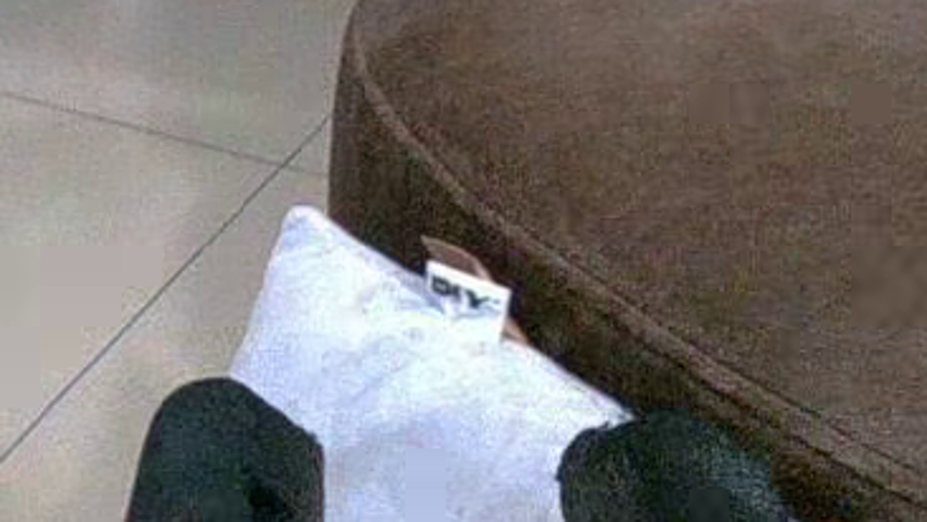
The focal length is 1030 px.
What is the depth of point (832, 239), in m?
0.262
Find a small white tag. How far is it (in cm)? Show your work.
Location: (469, 297)
Edge pixels: (428, 287), (504, 316)
Size in the image = √((504 − 428)² + (316 − 287)²) = 81 px
Actual size ≈ 2.3 cm
Depth = focal length × actual size / size in the image = 1030 × 2.3 / 81 = 29.2 cm
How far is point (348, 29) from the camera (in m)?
0.425
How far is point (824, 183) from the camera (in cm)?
27.2
